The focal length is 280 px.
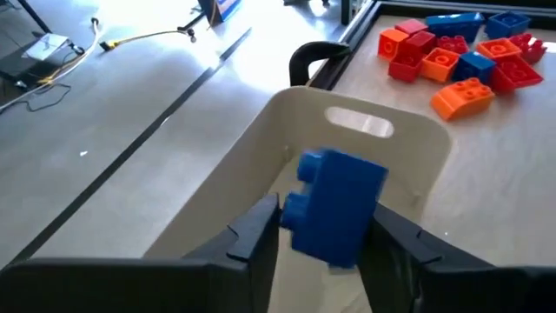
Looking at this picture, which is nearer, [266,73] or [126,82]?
[266,73]

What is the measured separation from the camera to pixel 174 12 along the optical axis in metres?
2.759

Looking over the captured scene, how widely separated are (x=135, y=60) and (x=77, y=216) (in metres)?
1.442

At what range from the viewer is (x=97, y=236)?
1.241 m

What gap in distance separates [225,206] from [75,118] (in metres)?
2.144

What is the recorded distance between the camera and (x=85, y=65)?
2.331 meters

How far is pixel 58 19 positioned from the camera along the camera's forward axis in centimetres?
293.9

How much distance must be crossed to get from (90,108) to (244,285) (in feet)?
7.574

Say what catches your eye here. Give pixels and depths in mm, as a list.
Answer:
- blue block (338,204): 84 mm

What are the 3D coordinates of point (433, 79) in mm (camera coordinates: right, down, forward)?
(185, -96, 337)

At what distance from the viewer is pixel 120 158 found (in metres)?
1.552

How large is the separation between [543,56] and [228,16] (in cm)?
261.1

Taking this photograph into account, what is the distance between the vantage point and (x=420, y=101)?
0.320 meters

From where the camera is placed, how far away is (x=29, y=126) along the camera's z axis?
74.02 inches

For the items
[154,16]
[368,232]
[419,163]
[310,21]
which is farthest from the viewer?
[154,16]

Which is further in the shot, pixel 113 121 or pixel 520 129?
pixel 113 121

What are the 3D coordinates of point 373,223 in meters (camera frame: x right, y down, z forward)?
(0.027, 0.019, 0.081)

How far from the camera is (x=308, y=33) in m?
2.167
